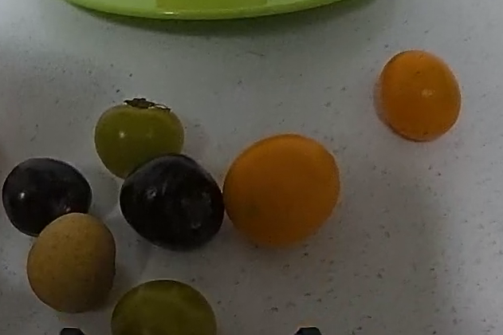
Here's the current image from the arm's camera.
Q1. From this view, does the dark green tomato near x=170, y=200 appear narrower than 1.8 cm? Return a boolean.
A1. False

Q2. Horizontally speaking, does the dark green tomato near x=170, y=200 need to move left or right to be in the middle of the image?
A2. right

